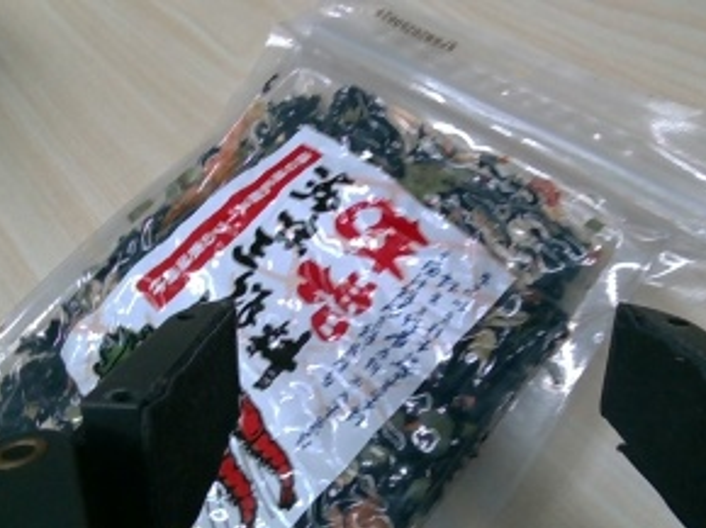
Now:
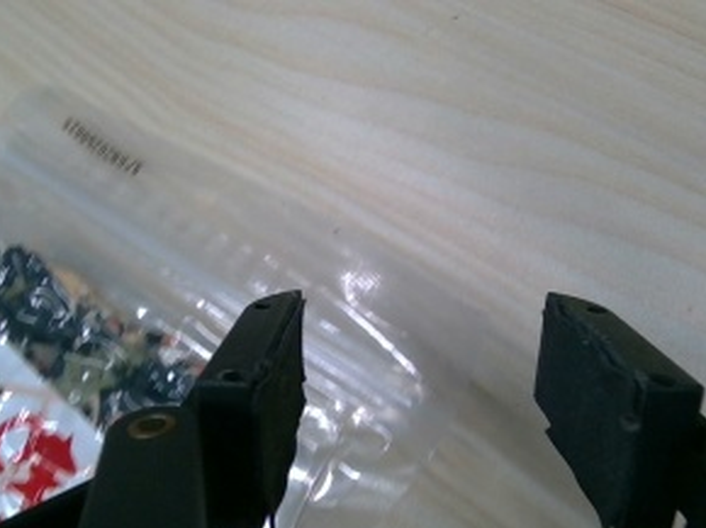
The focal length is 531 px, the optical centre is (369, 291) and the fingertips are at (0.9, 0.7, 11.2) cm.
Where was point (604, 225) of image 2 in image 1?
out of view
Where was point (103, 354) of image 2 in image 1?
[439, 167]
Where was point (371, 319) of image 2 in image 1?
[685, 158]
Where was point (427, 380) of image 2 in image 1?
out of view
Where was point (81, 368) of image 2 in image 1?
[421, 174]
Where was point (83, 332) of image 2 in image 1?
[419, 150]
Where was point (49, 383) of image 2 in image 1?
[395, 180]
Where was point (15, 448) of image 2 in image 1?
[369, 223]
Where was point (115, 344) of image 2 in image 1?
[449, 161]
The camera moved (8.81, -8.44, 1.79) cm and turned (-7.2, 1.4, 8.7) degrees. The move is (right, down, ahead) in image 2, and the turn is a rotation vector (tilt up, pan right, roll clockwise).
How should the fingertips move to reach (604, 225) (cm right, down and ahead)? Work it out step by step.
Match in image 1: out of view, so can't triangulate
Depth by eye ≈ 13.7 cm
Right of the camera = (x − centre x) × depth ÷ focal length = (604 − 369) × 13.7 ÷ 531 = 6.1 cm
Down from the camera = (y − centre y) × depth ÷ focal length = (225 − 291) × 13.7 ÷ 531 = -1.7 cm
Offset = (right, down, depth) − fingertips = (6.1, -1.7, 13.7) − (0.9, 0.7, 11.2) = (5.2, -2.4, 2.5) cm
Would the fingertips close on that exact spot? no
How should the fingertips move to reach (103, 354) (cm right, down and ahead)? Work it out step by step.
Match in image 1: (439, 167)
Lens distortion: small
Without the rotation = (439, 167) rotated by (7.2, -1.4, -8.7) degrees = (403, 86)
Disparity in x = 403 − 103 = 300 px
Pixels from centre = 403 − 369 = 34 px
Depth = (focal length × move right − pixels from centre × move ahead) ÷ disparity = (531 × 8.81 − 34 × 1.79) ÷ 300 = (4678.11 − 60.86) ÷ 300 = 4617.25 ÷ 300 = 15.4 cm
Right of the camera = (x − centre x) × depth ÷ focal length = (103 − 369) × 15.4 ÷ 531 = -7.7 cm
Down from the camera = (y − centre y) × depth ÷ focal length = (354 − 291) × 15.4 ÷ 531 = 1.8 cm
Offset = (right, down, depth) − fingertips = (-7.7, 1.8, 15.4) − (0.9, 0.7, 11.2) = (-8.6, 1.1, 4.2) cm
Would the fingertips close on that exact spot? no
